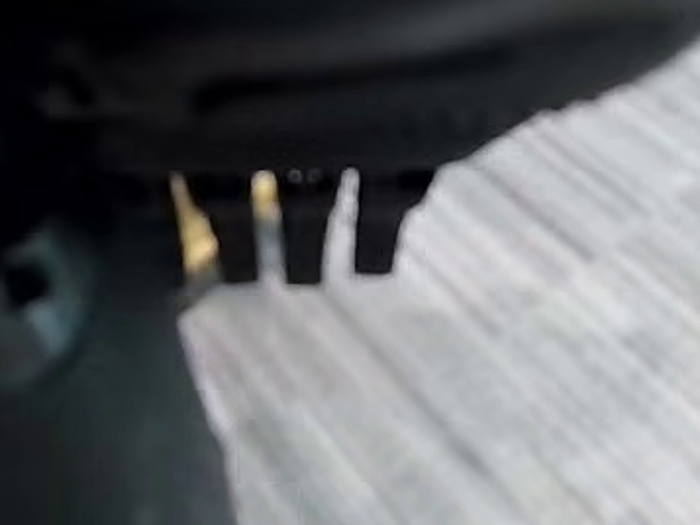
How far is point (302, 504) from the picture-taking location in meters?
0.534

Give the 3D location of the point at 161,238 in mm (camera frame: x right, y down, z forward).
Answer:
(-23, -3, 69)

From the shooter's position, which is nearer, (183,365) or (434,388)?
(183,365)

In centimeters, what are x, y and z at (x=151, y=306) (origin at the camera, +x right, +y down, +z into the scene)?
(-2.3, 0.5, 6.5)

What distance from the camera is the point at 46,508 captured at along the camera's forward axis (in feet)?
0.194

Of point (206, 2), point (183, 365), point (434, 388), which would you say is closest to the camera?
point (206, 2)

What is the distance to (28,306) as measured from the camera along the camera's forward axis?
1.99 inches

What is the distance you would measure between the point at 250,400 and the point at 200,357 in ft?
0.235

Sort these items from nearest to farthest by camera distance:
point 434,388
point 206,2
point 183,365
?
point 206,2, point 183,365, point 434,388

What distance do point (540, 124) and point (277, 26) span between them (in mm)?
651

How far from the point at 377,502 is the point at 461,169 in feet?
1.143

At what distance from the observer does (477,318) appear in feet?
1.911

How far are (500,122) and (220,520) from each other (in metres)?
0.064

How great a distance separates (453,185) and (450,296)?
125mm

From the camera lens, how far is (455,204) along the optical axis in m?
0.629

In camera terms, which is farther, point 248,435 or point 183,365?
point 248,435

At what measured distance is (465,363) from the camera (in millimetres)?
568

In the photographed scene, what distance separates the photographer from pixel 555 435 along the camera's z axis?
0.538m

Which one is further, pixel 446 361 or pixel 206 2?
pixel 446 361

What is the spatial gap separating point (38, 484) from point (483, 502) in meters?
0.521

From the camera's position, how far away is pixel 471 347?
0.573 metres

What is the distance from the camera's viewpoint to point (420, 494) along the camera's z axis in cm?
52.8

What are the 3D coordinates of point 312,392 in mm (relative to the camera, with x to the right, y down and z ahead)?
(-37, 127, 571)
